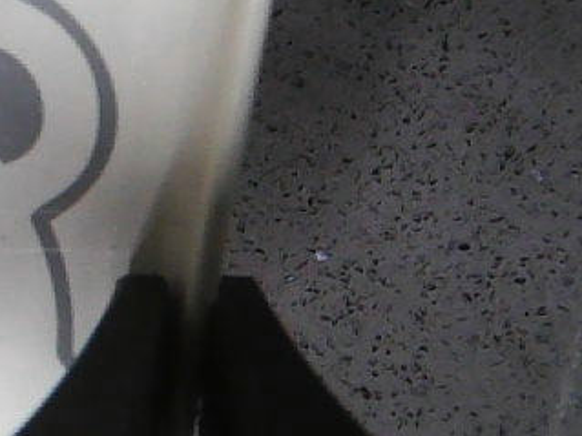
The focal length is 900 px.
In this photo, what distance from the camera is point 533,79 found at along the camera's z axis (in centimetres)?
26.0

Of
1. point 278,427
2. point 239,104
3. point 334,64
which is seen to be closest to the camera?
point 278,427

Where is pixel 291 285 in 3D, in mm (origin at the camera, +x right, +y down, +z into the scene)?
(0, 19, 267)

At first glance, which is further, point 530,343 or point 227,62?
point 530,343

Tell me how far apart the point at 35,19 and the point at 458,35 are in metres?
0.162

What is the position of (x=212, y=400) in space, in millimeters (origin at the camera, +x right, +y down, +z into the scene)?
(-8, 19, 99)

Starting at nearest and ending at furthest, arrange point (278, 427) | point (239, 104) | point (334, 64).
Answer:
point (278, 427) < point (239, 104) < point (334, 64)

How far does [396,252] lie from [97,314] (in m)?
0.145

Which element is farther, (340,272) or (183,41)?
(340,272)

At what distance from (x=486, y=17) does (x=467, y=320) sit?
8.6 cm

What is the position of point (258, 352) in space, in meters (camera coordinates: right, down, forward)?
(-0.004, 0.014, 0.097)

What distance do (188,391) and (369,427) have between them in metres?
0.170

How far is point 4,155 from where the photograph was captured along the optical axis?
0.126m

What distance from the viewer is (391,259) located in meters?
0.267

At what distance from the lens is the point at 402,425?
0.906ft

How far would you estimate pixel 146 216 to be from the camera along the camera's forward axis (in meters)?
0.129

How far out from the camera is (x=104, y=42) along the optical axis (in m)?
0.121

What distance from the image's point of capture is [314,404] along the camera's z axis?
0.089 metres

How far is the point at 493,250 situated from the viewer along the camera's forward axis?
0.876 feet

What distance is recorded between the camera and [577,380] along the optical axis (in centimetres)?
27.5

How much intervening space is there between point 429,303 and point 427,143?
1.81 inches

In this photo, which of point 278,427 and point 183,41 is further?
point 183,41
